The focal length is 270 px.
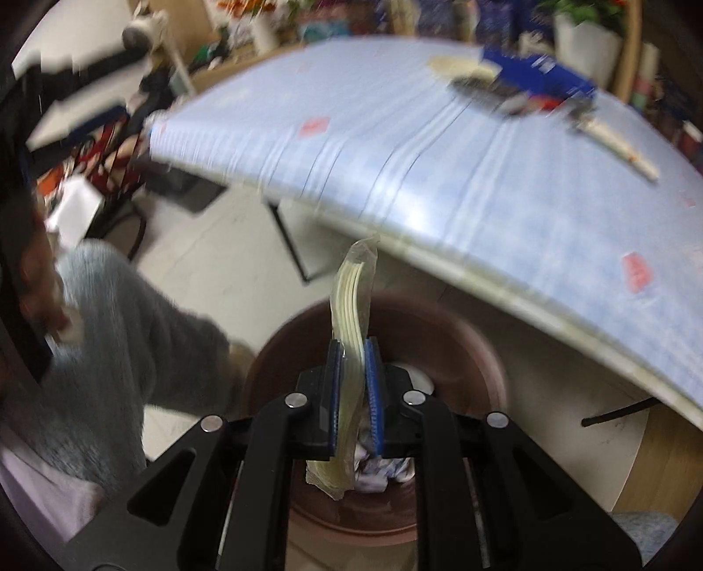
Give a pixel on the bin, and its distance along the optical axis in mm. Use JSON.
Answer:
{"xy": [466, 343], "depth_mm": 246}

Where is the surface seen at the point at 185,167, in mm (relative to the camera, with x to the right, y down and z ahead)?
(-221, -151, 286)

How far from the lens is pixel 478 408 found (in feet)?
0.821

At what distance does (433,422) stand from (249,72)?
0.650 m

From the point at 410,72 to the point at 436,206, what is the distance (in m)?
0.253

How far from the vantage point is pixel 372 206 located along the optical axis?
0.506 feet

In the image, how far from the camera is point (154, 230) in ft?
3.231

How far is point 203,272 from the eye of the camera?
2.595ft

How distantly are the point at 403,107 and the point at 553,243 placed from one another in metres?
0.167

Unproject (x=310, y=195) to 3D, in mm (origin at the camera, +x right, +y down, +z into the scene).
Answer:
(-28, -59, 176)

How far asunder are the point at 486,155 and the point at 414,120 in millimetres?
67

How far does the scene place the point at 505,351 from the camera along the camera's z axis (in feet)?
1.758

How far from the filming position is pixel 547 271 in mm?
111

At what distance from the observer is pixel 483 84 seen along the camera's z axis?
179 millimetres

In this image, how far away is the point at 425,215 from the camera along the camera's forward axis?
140 millimetres

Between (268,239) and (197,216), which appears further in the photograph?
(197,216)

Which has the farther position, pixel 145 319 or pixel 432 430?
pixel 145 319

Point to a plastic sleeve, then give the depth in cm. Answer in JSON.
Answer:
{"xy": [352, 308], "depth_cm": 13.0}
